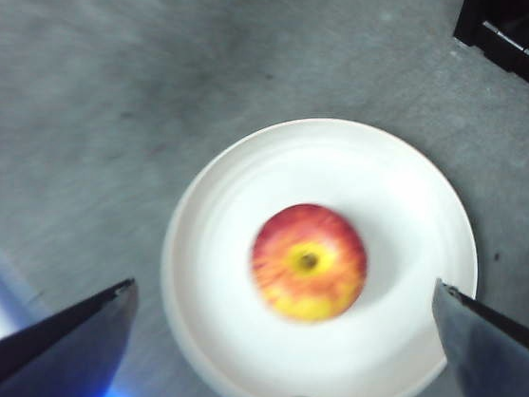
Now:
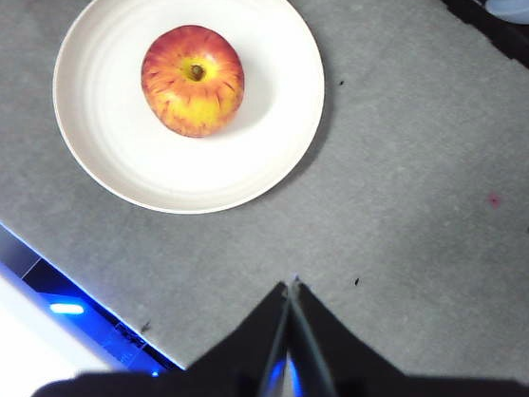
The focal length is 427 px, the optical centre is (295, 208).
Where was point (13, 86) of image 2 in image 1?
[129, 240]
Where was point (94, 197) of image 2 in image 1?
[190, 373]
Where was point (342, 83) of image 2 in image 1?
[498, 257]
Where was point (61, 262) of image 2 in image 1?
out of view
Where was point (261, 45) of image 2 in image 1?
[391, 206]
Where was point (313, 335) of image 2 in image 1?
on the gripper
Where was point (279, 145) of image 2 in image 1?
[406, 339]
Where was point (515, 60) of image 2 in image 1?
out of view
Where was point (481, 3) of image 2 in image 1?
out of view
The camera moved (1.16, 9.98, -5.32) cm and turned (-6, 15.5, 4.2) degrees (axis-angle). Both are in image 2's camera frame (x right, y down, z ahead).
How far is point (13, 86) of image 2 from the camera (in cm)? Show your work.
Match in image 1: (129, 240)
Lens distortion: small
With the camera's turn undone = (129, 240) rotated by (6, -15.5, -4.2) degrees = (-21, 215)
Shift in y = 215 − 86 = 129 px
Pixels from centre = 215 − 208 = 7 px
Depth = (focal length × move down − pixels from centre × move ahead) / shift = (427 × 9.98 − 7 × (-5.32)) / 129 = (4261.46 − (-37.24)) / 129 = 4298.7 / 129 = 33.3 cm
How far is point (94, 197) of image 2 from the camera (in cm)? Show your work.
Match in image 1: (190, 373)
Lens distortion: small
With the camera's turn undone = (190, 373) rotated by (6, -15.5, -4.2) degrees = (74, 350)
Shift in y = 350 − 197 = 153 px
Pixels from centre = 350 − 208 = 142 px
Depth = (focal length × move down − pixels from centre × move ahead) / shift = (427 × 9.98 − 142 × (-5.32)) / 153 = (4261.46 − (-755.44)) / 153 = 5016.9 / 153 = 32.8 cm
